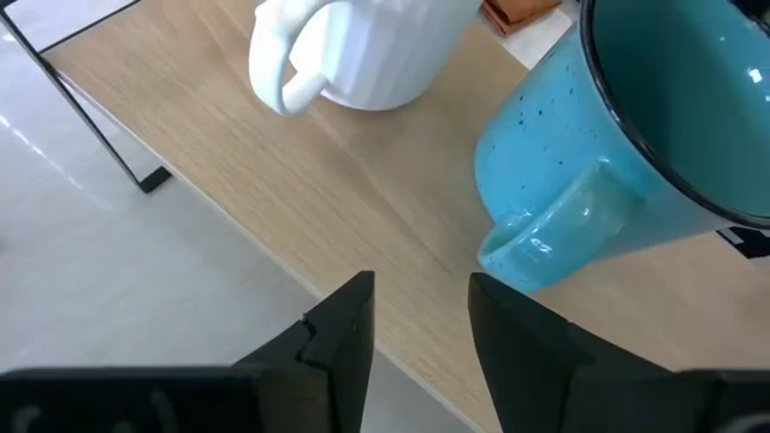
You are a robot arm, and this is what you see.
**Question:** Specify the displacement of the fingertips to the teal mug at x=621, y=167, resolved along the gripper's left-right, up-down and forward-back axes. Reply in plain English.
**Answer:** The displacement from the fingertips to the teal mug at x=621, y=167 in the end-effector frame is 6.7cm to the right, 2.8cm up and 3.0cm forward.

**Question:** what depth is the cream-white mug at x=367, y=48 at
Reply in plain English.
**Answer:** The cream-white mug at x=367, y=48 sits 15.1cm from the camera.

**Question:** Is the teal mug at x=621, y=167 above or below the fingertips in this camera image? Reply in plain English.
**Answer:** In the camera image, the teal mug at x=621, y=167 is above the fingertips.

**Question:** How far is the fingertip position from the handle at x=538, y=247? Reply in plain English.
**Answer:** The gap between the jaw tips and the handle at x=538, y=247 is about 5.5cm.

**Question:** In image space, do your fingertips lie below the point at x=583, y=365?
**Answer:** No.

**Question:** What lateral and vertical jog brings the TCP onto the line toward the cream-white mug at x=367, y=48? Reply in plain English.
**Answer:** For a straight-on approach to the cream-white mug at x=367, y=48, shift the end effector 1.8cm to the left and 6.7cm up.

